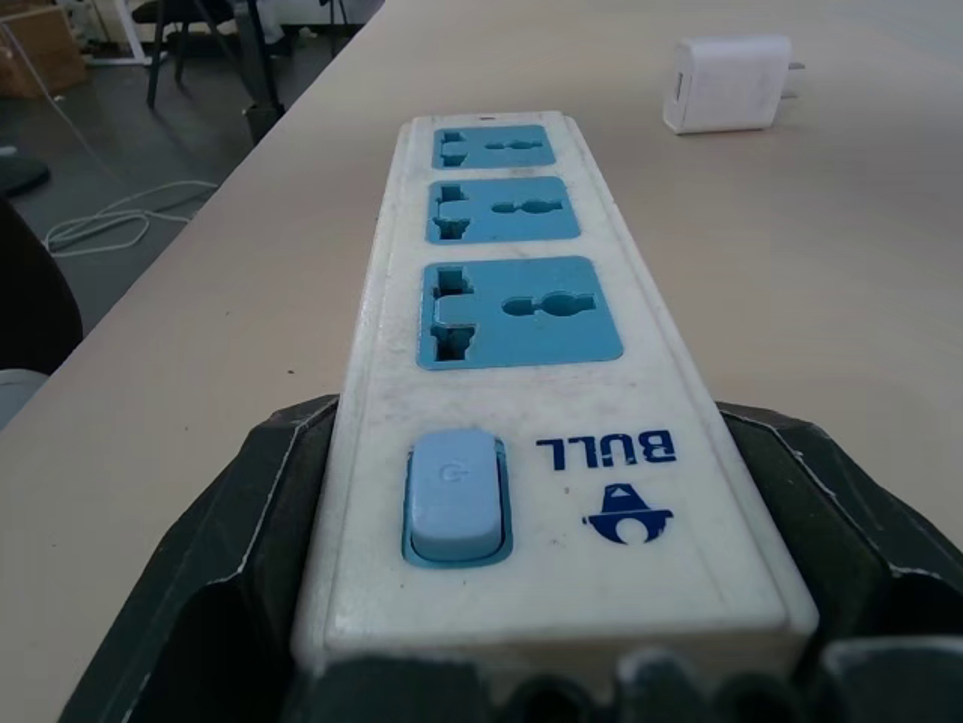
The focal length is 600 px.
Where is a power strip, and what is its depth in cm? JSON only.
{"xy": [527, 414], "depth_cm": 8.2}
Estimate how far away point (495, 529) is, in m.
0.065
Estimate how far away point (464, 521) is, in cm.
6.6
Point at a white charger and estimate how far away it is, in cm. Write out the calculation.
Pixel: (727, 83)
Edge pixels: (669, 86), (784, 81)
Apparent span = √((784 - 669)² + (86 - 81)²) = 115 px
Real span ≈ 4.8 cm
Distance = focal length · real span / apparent span = 600 · 4.8 / 115 = 25.0 cm
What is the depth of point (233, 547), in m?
0.060
